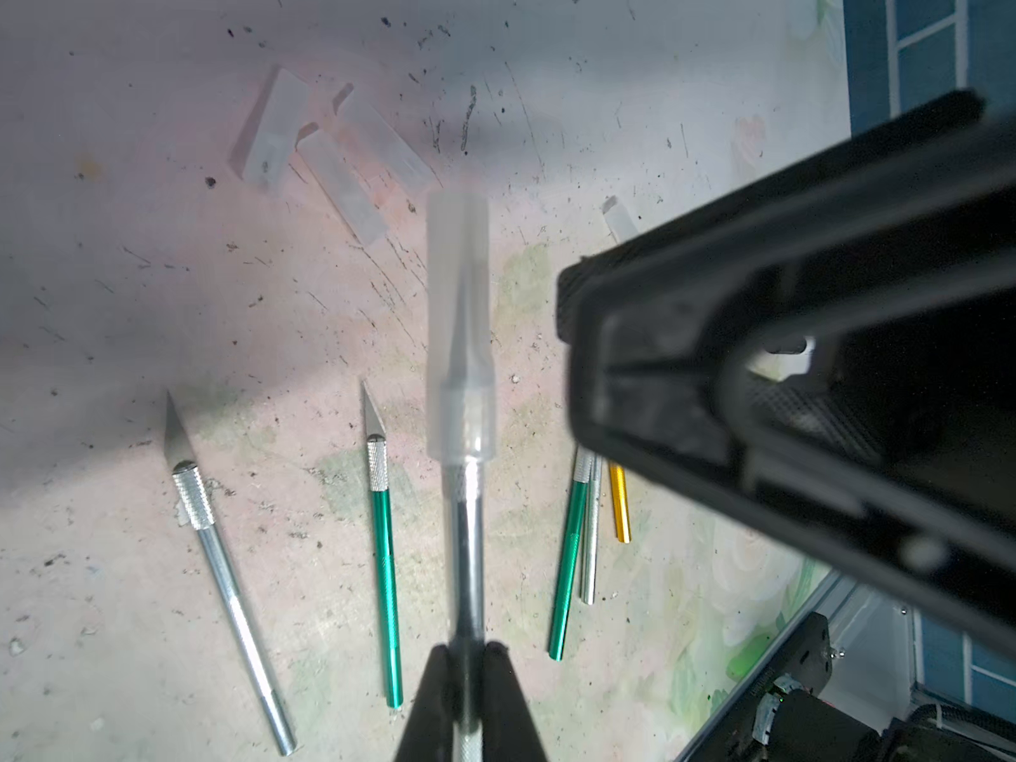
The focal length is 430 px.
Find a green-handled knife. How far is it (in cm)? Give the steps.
Location: (376, 440)
Opposite edges: (372, 402), (396, 707)
Size in pixels = √((396 - 372)² + (707 - 402)²) = 306 px
True size ≈ 12.7 cm
Depth = focal length × true size / size in pixels = 430 × 12.7 / 306 = 17.8 cm
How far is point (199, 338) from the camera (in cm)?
14.7
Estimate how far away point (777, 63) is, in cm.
30.0
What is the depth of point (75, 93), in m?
0.13
